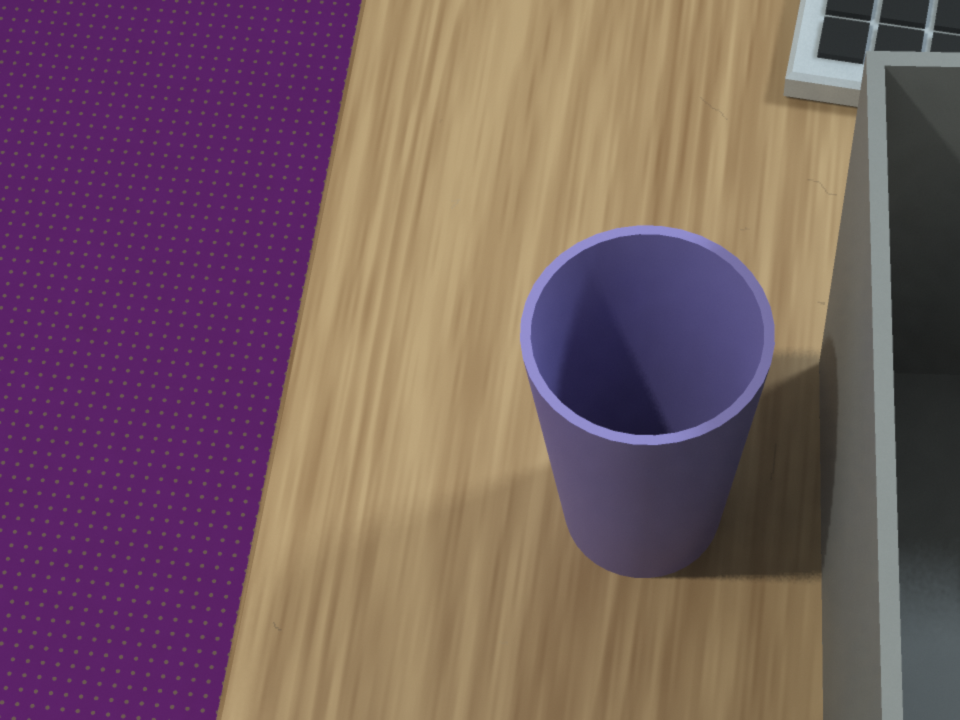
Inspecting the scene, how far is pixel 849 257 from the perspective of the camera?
697 millimetres

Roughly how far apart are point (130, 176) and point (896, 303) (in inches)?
42.80

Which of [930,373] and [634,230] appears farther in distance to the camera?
[930,373]

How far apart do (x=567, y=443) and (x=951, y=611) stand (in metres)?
0.148

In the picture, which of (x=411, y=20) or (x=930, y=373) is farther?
(x=411, y=20)

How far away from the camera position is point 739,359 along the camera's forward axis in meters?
0.721

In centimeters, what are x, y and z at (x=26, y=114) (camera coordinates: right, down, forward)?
(-33.4, -18.1, 180.7)

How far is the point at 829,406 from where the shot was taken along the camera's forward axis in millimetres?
757

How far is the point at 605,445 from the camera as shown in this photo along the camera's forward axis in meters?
0.678

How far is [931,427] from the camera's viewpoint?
791mm

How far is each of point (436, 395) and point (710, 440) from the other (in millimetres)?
151

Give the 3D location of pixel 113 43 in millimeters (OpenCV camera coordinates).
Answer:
(-274, -237, 1836)

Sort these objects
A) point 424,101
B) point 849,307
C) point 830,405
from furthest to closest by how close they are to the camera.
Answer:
point 424,101, point 830,405, point 849,307

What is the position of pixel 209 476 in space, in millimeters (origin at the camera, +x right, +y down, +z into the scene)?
(-182, 78, 1650)

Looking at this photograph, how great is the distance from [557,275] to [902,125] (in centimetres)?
10.6

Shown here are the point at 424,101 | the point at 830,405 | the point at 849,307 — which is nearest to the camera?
the point at 849,307

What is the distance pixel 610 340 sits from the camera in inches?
29.33

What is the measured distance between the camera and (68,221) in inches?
69.21

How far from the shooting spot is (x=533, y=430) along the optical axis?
80.1 centimetres

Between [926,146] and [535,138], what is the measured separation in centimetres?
20.0

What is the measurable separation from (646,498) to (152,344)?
103.4 cm

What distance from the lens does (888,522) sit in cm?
59.1
